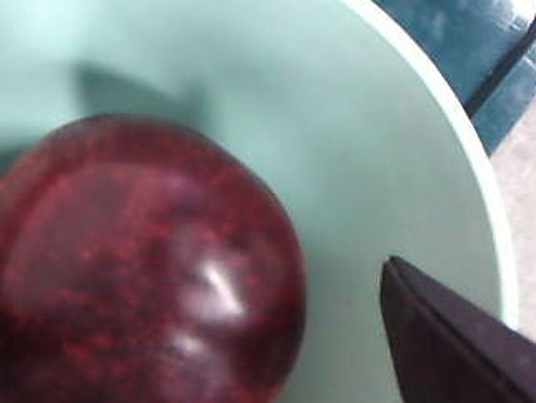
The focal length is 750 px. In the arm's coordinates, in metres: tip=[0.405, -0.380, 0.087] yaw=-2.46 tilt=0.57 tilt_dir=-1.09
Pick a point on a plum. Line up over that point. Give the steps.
Plum: pixel (168, 272)
Going straight down, the gripper lands at: (178, 282)
Gap right in the image ≈ -0.002 m
Gap up in the image ≈ 0.002 m
Image right, in the arm's axes = (cos(yaw), sin(yaw)) = (cos(-2.46), sin(-2.46)) = (-0.777, -0.630)
Image up, in the arm's axes = (-sin(yaw), cos(yaw)) = (0.630, -0.777)
Move = gap right * image right + gap up * image up = -0.002 * (-0.777, -0.630) + 0.002 * (0.630, -0.777) = (0.003, 0.000) m
Goal = tip + move = (0.405, -0.380) + (0.003, 0.000) = (0.408, -0.380) m
Distance to move = sqrt(0.003^2 + 0.000^2) = 0.003 m
Lined up before the move (within 0.02 m)? 0.003 < 0.02, so yes
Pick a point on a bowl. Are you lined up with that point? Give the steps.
Bowl: pixel (377, 84)
Going straight down, the gripper lands at: (178, 282)
Gap right in the image ≈ 0.037 m
Gap up in the image ≈ 0.034 m
Image right, in the arm's axes = (cos(yaw), sin(yaw)) = (cos(-2.46), sin(-2.46)) = (-0.777, -0.630)
Image up, in the arm's axes = (-sin(yaw), cos(yaw)) = (0.630, -0.777)
Move = gap right * image right + gap up * image up = 0.037 * (-0.777, -0.630) + 0.034 * (0.630, -0.777) = (-0.007, -0.050) m
Goal = tip + move = (0.405, -0.380) + (-0.007, -0.050) = (0.398, -0.430) m
Distance to move = sqrt((-0.007)^2 + (-0.050)^2) = 0.050 m
Lined up (within 0.02 m)? 0.050 >= 0.02, so no
